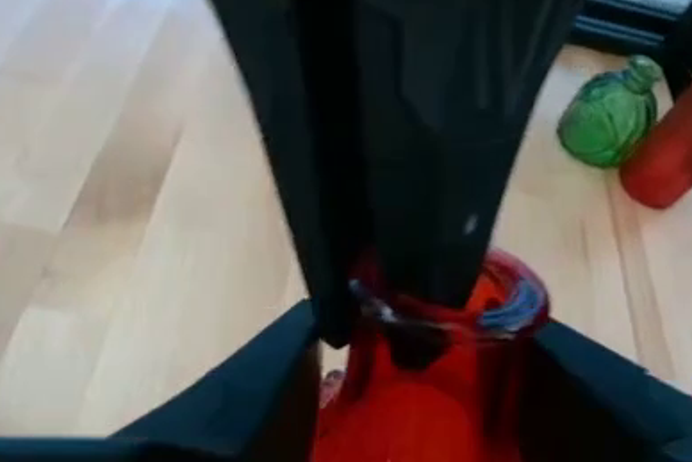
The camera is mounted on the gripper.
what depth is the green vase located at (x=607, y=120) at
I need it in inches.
Roughly 17.7 inches.

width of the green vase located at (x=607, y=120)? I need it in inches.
2.3 inches

